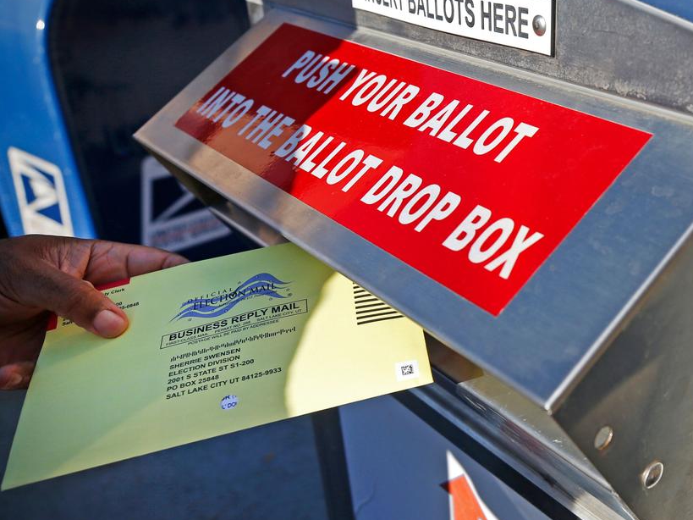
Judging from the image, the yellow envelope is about 9 in long.
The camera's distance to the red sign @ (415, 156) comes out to 28 in.
